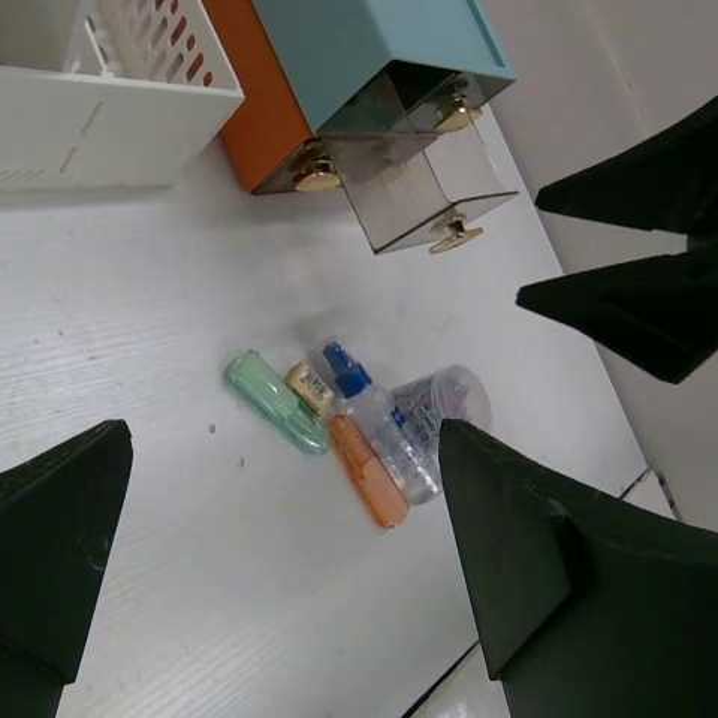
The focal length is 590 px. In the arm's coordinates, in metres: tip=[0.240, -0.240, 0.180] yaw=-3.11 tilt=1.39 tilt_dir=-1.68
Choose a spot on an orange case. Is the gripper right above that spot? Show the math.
Orange case: pixel (267, 127)
Spot straight below the gripper: (64, 533)
Error right in the picture ~ 0.068 m
Error up in the picture ~ 0.262 m
Picture right, in the arm's axes = (cos(yaw), sin(yaw)) = (cos(-3.11), sin(-3.11)) = (-1.000, -0.032)
Picture up, in the arm's axes = (-sin(yaw), cos(yaw)) = (0.032, -1.000)
Move = error right * picture right + error up * picture up = 0.068 * (-1.000, -0.032) + 0.262 * (0.032, -1.000) = (-0.060, -0.264) m
New position = tip + move = (0.240, -0.240) + (-0.060, -0.264) = (0.180, -0.504) m
Length of the move = sqrt((-0.060)**2 + (-0.264)**2) = 0.271 m
Lined up (within 0.02 m)? 0.271 >= 0.02, so no
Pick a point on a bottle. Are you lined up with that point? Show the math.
Bottle: pixel (370, 404)
Spot straight below the gripper: (64, 533)
Error right in the picture ~ 0.182 m
Error up in the picture ~ 0.104 m
Picture right, in the arm's axes = (cos(yaw), sin(yaw)) = (cos(-3.11), sin(-3.11)) = (-1.000, -0.032)
Picture up, in the arm's axes = (-sin(yaw), cos(yaw)) = (0.032, -1.000)
Move = error right * picture right + error up * picture up = 0.182 * (-1.000, -0.032) + 0.104 * (0.032, -1.000) = (-0.179, -0.110) m
New position = tip + move = (0.240, -0.240) + (-0.179, -0.110) = (0.061, -0.350) m
Length of the move = sqrt((-0.179)**2 + (-0.110)**2) = 0.210 m
Lined up (within 0.02 m)? 0.210 >= 0.02, so no
